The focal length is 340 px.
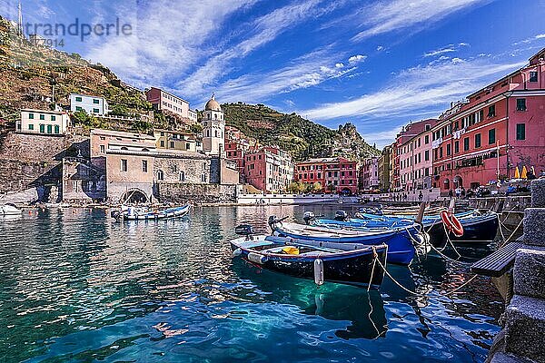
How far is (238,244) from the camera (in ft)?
49.1

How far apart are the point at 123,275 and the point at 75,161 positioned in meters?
57.9

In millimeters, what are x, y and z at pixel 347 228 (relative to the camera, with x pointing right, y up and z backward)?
(4082, -2548, -18781)

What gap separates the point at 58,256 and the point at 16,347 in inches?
436

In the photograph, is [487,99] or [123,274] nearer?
[123,274]

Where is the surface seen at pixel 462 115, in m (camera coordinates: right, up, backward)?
(21.70, 7.51, -39.31)

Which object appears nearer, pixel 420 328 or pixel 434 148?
pixel 420 328

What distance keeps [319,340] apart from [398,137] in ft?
217

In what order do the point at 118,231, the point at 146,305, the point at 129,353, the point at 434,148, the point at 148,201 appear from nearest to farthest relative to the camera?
1. the point at 129,353
2. the point at 146,305
3. the point at 118,231
4. the point at 434,148
5. the point at 148,201

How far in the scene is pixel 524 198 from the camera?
1902 cm

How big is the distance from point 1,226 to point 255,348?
33651 mm

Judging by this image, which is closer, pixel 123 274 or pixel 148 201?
pixel 123 274

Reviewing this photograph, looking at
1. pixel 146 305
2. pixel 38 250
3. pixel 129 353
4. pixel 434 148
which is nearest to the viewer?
pixel 129 353

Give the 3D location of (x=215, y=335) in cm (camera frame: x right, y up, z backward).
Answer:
(-129, -350, -784)

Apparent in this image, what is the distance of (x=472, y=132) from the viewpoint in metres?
37.2

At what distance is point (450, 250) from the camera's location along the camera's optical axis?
17781 mm

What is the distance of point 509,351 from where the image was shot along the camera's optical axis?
3.17 m

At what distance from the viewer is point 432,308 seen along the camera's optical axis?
957 centimetres

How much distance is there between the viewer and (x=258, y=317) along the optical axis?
8.98m

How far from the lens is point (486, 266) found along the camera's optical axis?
15.6ft

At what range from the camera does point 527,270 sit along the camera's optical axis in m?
3.39

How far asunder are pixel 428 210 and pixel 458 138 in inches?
775

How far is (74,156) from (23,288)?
62966 millimetres
